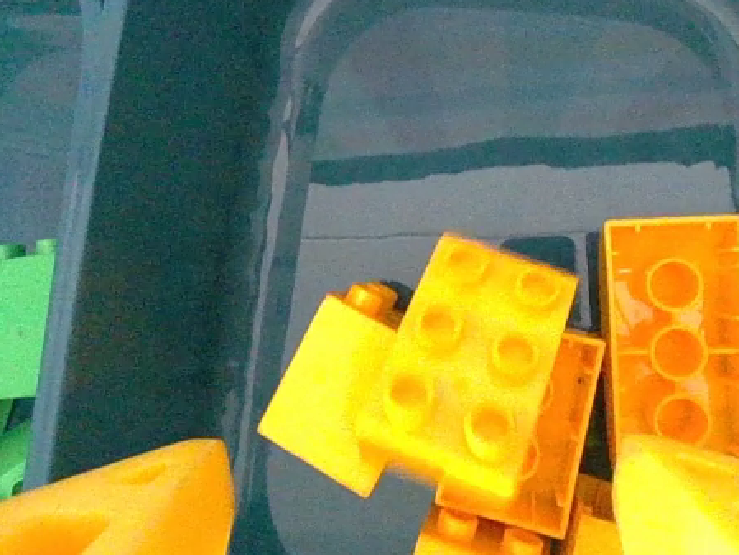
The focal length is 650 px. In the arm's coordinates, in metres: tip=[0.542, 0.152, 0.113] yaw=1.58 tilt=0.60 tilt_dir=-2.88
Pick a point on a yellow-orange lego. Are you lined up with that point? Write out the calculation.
Yellow-orange lego: at (675, 307)
Spot straight below the gripper: (453, 422)
Offset right in the image ≈ 0.049 m
Offset up in the image ≈ 0.023 m
Image right, in the arm's axes = (cos(yaw), sin(yaw)) = (cos(1.58), sin(1.58)) = (-0.009, 1.000)
Image up, in the arm's axes = (-sin(yaw), cos(yaw)) = (-1.000, -0.009)
Move = offset right * image right + offset up * image up = 0.049 * (-0.009, 1.000) + 0.023 * (-1.000, -0.009) = (-0.023, 0.049) m
New position = tip + move = (0.542, 0.152) + (-0.023, 0.049) = (0.519, 0.201) m
Distance to move = sqrt((-0.023)^2 + 0.049^2) = 0.054 m
Lined up (within 0.02 m)? 0.054 >= 0.02, so no
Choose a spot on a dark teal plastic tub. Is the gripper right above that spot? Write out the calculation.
Dark teal plastic tub: at (379, 40)
Spot straight below the gripper: (453, 422)
Offset right in the image ≈ -0.026 m
Offset up in the image ≈ 0.102 m
Image right, in the arm's axes = (cos(yaw), sin(yaw)) = (cos(1.58), sin(1.58)) = (-0.009, 1.000)
Image up, in the arm's axes = (-sin(yaw), cos(yaw)) = (-1.000, -0.009)
Move = offset right * image right + offset up * image up = -0.026 * (-0.009, 1.000) + 0.102 * (-1.000, -0.009) = (-0.102, -0.027) m
New position = tip + move = (0.542, 0.152) + (-0.102, -0.027) = (0.440, 0.125) m
Distance to move = sqrt((-0.102)^2 + (-0.027)^2) = 0.106 m
Lined up (within 0.02 m)? 0.106 >= 0.02, so no
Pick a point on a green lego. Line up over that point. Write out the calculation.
Green lego: at (7, 287)
Spot straight below the gripper: (453, 422)
Offset right in the image ≈ -0.125 m
Offset up in the image ≈ 0.030 m
Image right, in the arm's axes = (cos(yaw), sin(yaw)) = (cos(1.58), sin(1.58)) = (-0.009, 1.000)
Image up, in the arm's axes = (-sin(yaw), cos(yaw)) = (-1.000, -0.009)
Move = offset right * image right + offset up * image up = -0.125 * (-0.009, 1.000) + 0.030 * (-1.000, -0.009) = (-0.029, -0.125) m
New position = tip + move = (0.542, 0.152) + (-0.029, -0.125) = (0.513, 0.027) m
Distance to move = sqrt((-0.029)^2 + (-0.125)^2) = 0.128 m
Lined up before the move (within 0.02 m)? 0.128 >= 0.02, so no
